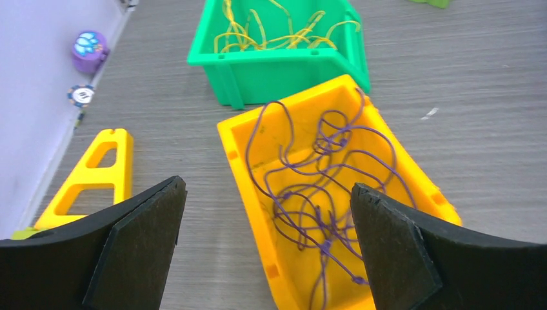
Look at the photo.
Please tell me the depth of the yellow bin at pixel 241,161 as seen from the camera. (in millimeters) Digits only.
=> 207
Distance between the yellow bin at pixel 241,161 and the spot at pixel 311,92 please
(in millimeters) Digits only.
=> 83
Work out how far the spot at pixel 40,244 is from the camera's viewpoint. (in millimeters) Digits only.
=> 59
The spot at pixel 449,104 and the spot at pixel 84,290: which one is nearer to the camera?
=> spot at pixel 84,290
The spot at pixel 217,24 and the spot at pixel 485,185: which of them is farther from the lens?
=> spot at pixel 217,24
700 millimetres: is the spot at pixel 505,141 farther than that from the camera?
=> No
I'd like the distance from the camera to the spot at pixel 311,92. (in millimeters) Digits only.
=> 231
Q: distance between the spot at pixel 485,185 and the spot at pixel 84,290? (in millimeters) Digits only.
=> 301
